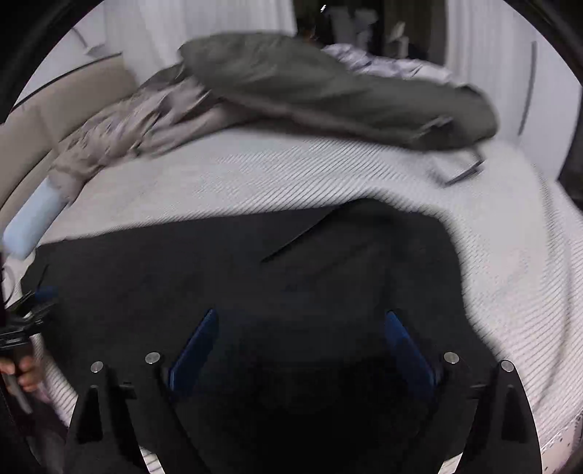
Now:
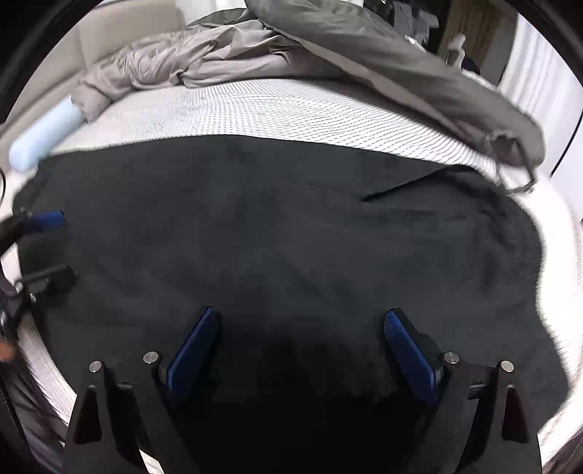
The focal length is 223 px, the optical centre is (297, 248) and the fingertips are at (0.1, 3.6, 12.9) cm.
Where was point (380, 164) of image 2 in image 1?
[286, 219]
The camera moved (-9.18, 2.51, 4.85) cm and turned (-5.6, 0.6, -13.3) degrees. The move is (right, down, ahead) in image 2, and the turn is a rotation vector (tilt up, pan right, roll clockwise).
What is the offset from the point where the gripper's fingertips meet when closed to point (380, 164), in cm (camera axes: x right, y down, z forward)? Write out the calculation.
Match in image 1: (286, 219)
Lens distortion: too large to triangulate
Estimated depth ~ 20.2 cm
Right of the camera ~ 8.4 cm
Down from the camera ~ -8.4 cm
From the fingertips = (right, down, depth) - fingertips = (8.4, -8.4, 20.2) - (0.1, 3.6, 12.9) = (8.3, -12.0, 7.3) cm
Between the fingers? no
